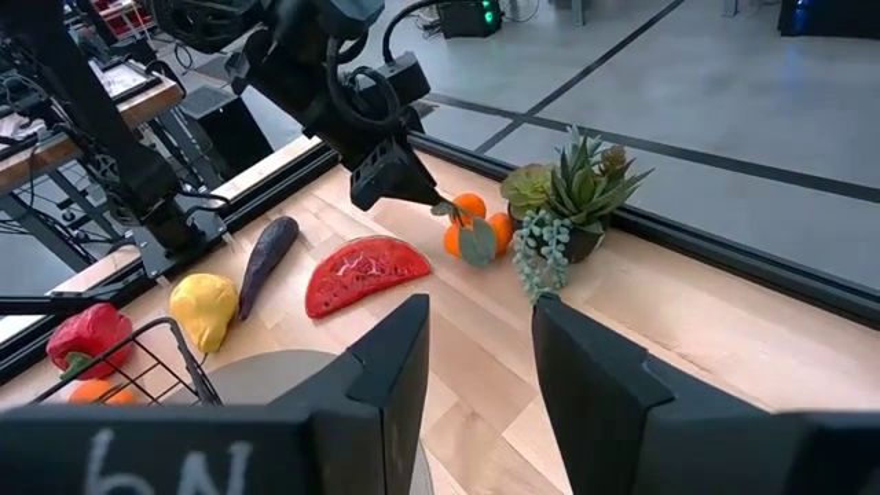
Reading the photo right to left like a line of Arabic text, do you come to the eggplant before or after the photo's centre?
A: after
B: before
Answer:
A: after
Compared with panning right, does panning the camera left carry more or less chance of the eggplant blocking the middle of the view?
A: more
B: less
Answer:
A: more
